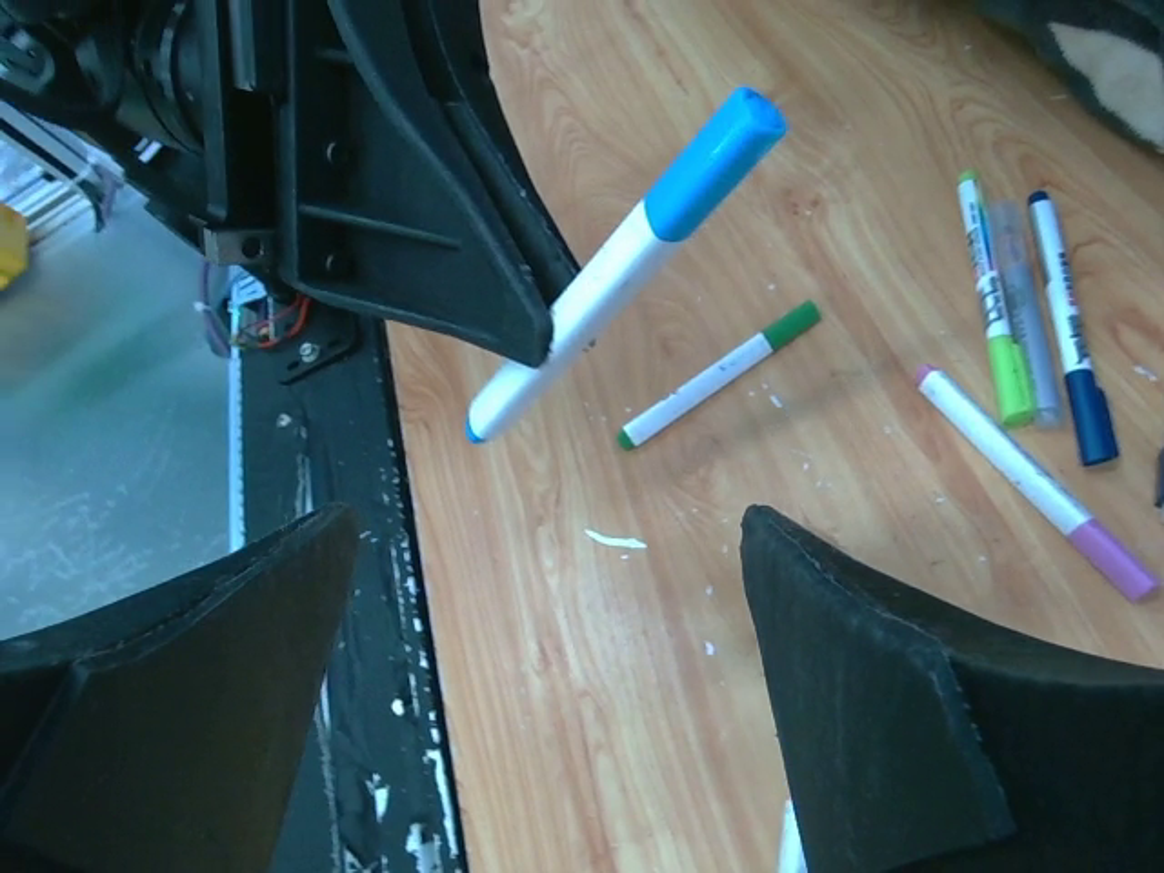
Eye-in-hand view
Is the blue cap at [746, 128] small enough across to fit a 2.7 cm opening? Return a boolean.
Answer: True
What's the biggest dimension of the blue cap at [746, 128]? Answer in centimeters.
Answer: 3.1 cm
